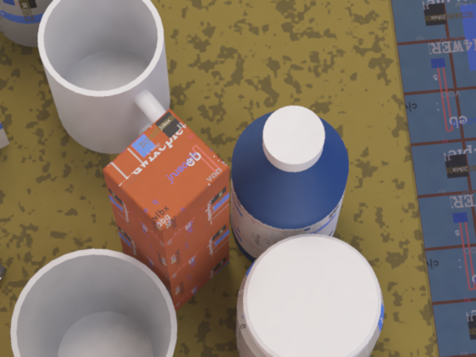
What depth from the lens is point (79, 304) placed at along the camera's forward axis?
35.54 inches

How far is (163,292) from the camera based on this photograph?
2.758ft

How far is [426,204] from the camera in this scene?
173.4 centimetres

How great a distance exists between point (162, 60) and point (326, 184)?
12.5 centimetres

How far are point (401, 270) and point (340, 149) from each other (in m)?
0.133

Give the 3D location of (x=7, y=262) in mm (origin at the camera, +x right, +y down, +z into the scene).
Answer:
(-133, 48, 934)

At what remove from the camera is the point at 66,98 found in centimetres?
87.8

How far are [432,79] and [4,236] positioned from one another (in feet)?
3.014

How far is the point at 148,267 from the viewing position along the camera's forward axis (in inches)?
34.38

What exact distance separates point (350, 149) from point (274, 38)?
8.3 cm

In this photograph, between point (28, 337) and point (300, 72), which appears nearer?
point (28, 337)

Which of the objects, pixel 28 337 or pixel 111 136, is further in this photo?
pixel 111 136

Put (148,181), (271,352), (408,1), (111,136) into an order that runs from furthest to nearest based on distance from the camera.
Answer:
1. (408,1)
2. (111,136)
3. (271,352)
4. (148,181)

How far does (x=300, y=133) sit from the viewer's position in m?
0.787

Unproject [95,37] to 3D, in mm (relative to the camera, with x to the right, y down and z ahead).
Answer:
(-83, -82, 945)

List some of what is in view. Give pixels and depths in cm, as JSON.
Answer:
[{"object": "bottle", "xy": [285, 179], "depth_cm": 80.4}, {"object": "box", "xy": [172, 206], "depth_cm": 74.9}]

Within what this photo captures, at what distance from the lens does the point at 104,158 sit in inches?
37.48

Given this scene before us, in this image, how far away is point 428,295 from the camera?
3.050 ft
